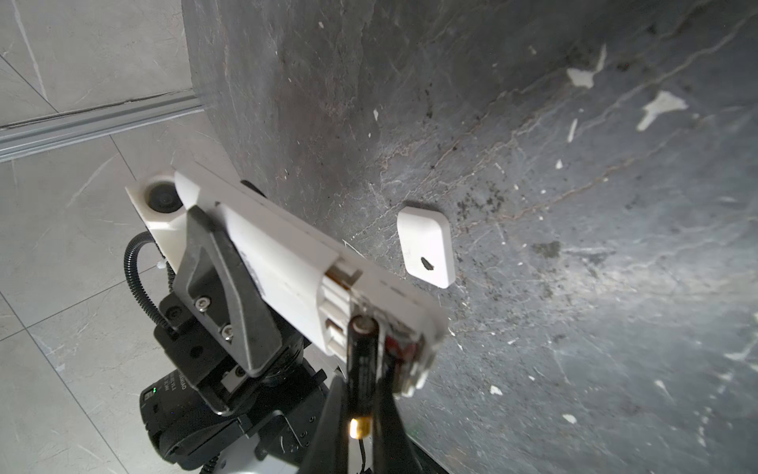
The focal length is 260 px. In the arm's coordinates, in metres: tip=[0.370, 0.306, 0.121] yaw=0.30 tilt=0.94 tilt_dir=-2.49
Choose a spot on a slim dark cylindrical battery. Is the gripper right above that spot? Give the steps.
Slim dark cylindrical battery: at (360, 360)
Where the gripper would land: (514, 248)
Offset right in the picture ≈ 0.002 m
Offset up in the picture ≈ 0.027 m (measured parallel to the ground, though from here the point appears below the landing spot)
Picture right, in the arm's axes = (cos(yaw), sin(yaw)) = (cos(0.30), sin(0.30)) = (0.955, 0.296)
Picture up, in the arm's axes = (-sin(yaw), cos(yaw)) = (-0.296, 0.955)
Move = offset right × picture right + offset up × picture up = 0.002 × (0.955, 0.296) + 0.027 × (-0.296, 0.955) = (-0.006, 0.026) m
Target = tip + move = (0.370, 0.306) + (-0.006, 0.026) = (0.364, 0.332) m
Length of the move = √((-0.006)² + 0.026²) = 0.027 m
Lined up (within 0.02 m)? 0.027 ≥ 0.02, so no
